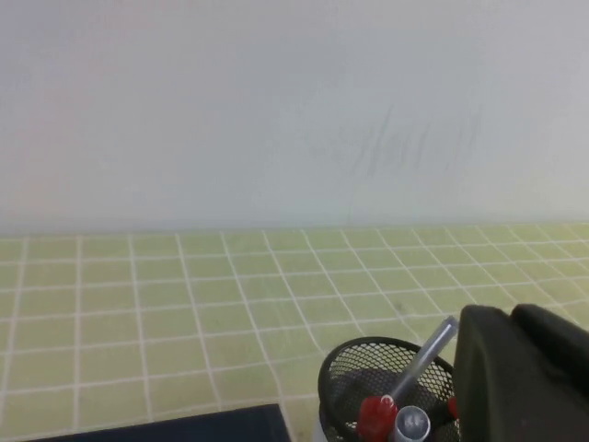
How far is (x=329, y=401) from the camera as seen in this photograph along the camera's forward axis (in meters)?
0.298

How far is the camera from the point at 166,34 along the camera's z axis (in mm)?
495

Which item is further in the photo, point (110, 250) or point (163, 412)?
point (110, 250)

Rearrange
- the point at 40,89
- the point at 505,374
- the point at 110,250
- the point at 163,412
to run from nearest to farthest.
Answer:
1. the point at 505,374
2. the point at 163,412
3. the point at 40,89
4. the point at 110,250

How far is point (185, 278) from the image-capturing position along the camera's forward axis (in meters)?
0.532

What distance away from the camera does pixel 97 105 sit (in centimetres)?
51.3

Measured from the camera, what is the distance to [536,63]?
62.4cm

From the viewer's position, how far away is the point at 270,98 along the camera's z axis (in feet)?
1.830

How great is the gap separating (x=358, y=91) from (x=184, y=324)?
296 millimetres

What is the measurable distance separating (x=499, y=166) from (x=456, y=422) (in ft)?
1.457

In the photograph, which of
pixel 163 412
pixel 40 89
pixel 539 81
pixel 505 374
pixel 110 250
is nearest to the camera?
pixel 505 374

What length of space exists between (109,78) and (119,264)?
17.2 centimetres

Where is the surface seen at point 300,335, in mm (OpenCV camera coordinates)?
(10, 94, 485)

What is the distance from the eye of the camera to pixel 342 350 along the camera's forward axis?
34.1cm

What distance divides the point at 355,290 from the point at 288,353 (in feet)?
0.395

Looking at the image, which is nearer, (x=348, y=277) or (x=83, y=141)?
(x=83, y=141)

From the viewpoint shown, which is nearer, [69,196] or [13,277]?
[13,277]

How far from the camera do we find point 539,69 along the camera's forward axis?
2.065 ft

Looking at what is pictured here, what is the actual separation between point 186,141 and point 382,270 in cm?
24.4

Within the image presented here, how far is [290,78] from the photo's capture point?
0.552 metres

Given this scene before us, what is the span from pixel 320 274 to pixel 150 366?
20.4 centimetres

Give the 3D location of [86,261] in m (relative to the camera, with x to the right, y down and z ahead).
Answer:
(-0.192, 0.032, 0.533)

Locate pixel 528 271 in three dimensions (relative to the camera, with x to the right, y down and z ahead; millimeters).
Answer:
(272, 49, 637)
